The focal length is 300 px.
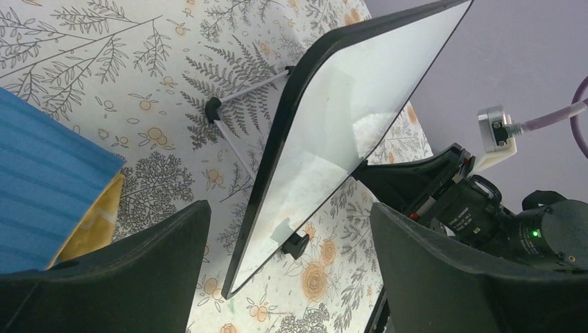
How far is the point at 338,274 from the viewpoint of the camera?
360 mm

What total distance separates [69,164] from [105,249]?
0.379ft

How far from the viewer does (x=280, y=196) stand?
0.514 ft

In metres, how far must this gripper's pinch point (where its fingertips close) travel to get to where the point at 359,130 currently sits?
0.101

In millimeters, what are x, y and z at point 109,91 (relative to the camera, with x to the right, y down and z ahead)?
(-139, -58, 222)

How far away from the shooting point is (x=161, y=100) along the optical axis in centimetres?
24.9

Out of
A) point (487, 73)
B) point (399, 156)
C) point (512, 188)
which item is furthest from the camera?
point (512, 188)

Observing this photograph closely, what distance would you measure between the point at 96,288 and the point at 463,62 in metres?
0.736

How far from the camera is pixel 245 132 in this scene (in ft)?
1.003

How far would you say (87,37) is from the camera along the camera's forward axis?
0.218 m

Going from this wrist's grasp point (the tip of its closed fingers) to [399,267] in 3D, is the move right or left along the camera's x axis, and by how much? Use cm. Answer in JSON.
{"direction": "right", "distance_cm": 4.0}

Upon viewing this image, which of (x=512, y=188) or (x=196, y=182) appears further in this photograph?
(x=512, y=188)

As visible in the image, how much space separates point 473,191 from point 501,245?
6.0cm

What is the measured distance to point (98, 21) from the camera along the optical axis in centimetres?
22.7

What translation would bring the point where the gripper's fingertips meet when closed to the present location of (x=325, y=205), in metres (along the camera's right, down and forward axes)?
(0.040, 0.026, 0.222)

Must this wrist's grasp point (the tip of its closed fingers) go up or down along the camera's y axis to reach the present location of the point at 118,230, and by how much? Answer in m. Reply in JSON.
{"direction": "down", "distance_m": 0.024}

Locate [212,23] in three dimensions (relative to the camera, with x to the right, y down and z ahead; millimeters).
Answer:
(-86, -152, 307)

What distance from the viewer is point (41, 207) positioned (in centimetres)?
15.2

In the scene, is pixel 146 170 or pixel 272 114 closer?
pixel 146 170

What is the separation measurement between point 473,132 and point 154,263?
0.764 m

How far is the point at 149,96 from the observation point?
0.243 metres

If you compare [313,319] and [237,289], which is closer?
[237,289]

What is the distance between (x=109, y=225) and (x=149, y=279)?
12.7 centimetres

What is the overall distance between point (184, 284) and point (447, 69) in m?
0.706

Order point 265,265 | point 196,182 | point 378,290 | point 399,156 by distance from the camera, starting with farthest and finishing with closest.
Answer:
point 399,156, point 378,290, point 265,265, point 196,182

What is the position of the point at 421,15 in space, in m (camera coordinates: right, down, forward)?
(0.070, -0.085, 0.163)

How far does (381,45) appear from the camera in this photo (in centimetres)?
13.5
